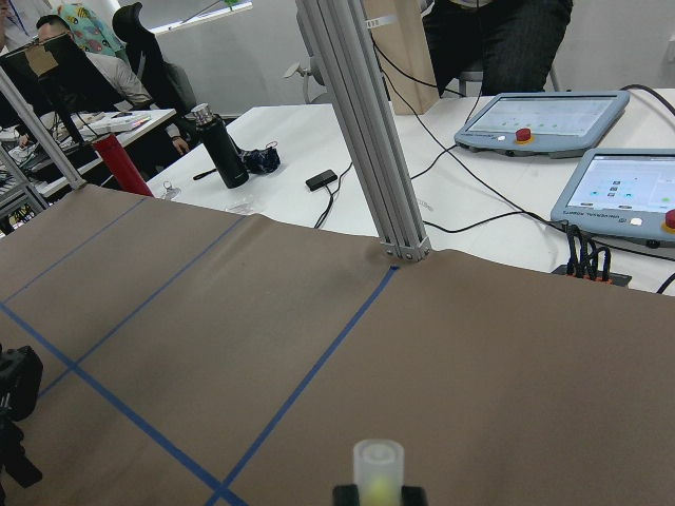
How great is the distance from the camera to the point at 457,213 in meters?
0.923

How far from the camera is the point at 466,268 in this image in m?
0.637

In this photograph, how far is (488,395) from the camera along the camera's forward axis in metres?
0.488

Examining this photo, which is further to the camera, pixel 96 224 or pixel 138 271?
pixel 96 224

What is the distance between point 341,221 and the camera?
1.038 m

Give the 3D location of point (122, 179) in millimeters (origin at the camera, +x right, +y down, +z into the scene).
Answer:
(-618, -206, 1399)

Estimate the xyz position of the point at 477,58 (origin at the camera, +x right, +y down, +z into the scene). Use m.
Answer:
(0.428, -0.593, 1.495)

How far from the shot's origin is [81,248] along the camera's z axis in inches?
44.12

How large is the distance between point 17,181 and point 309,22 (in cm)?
181.9

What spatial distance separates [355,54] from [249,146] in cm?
111.2

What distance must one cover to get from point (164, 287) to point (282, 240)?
0.227m

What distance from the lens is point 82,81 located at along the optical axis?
202.8cm

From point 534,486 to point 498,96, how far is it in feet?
3.204

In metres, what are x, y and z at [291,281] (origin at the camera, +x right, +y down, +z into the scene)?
(-0.071, 0.047, 0.746)

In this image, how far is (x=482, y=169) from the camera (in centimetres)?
100.5

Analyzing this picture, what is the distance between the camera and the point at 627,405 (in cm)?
43.4

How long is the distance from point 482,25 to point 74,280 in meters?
1.253

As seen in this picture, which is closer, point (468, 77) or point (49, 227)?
point (49, 227)

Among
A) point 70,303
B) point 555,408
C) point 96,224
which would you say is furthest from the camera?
point 96,224

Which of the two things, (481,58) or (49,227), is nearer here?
(49,227)

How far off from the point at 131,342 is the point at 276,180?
649 millimetres

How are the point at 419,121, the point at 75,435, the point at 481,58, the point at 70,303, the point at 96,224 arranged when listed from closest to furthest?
the point at 75,435 < the point at 70,303 < the point at 96,224 < the point at 419,121 < the point at 481,58

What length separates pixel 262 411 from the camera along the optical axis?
571mm
